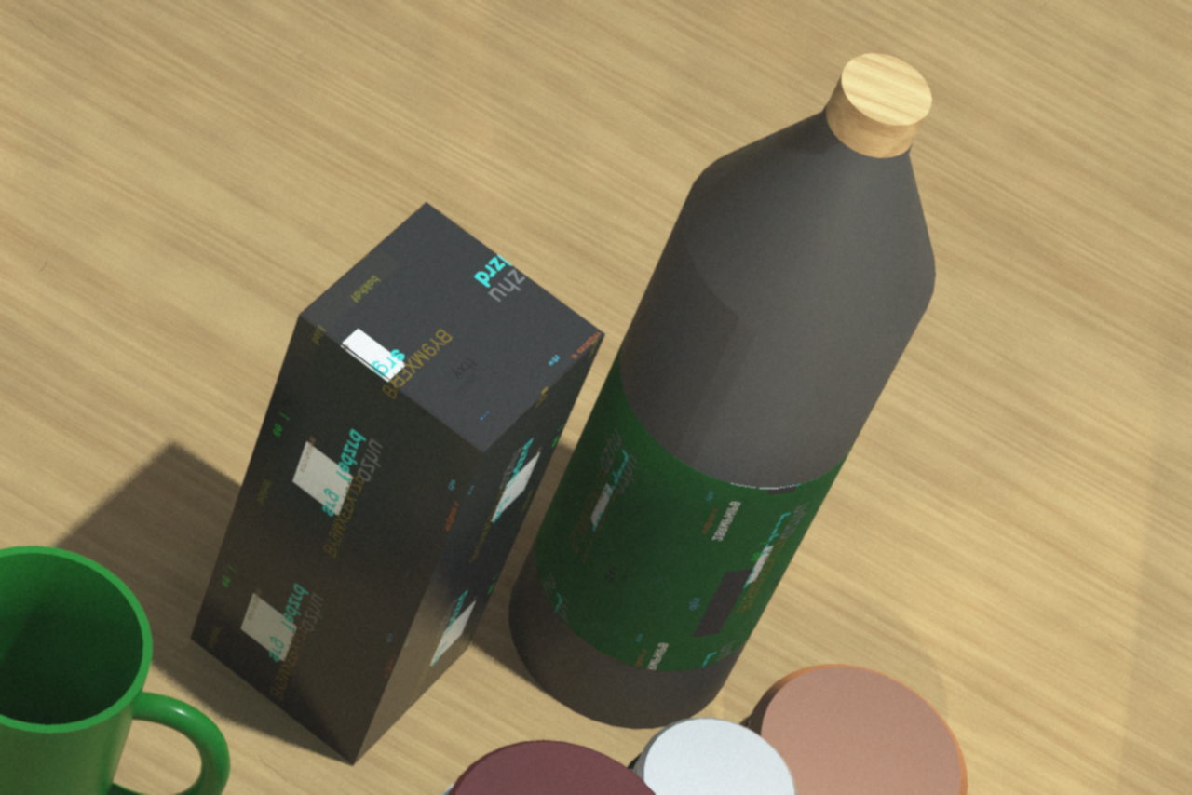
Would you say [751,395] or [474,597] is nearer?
[751,395]

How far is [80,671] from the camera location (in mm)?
1301

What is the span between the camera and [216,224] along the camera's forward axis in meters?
1.500

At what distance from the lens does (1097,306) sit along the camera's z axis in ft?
5.259

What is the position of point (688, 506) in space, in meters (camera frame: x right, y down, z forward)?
(0.032, 0.038, 1.301)

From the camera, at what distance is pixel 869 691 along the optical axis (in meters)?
1.402

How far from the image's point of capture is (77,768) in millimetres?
1242

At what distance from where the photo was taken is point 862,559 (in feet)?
4.872

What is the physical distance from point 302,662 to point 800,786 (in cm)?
18.5

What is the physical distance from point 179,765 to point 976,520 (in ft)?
1.159

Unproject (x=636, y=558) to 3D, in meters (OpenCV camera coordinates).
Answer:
(0.014, 0.056, 1.331)

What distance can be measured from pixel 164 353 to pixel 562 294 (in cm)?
17.0

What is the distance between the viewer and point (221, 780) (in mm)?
1272

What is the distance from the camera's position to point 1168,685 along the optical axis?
4.882 ft

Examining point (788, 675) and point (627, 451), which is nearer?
point (627, 451)

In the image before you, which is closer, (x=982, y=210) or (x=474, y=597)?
(x=474, y=597)

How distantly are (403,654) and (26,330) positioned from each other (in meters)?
0.229

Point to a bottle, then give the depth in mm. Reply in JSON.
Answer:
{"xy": [730, 407], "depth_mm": 1259}
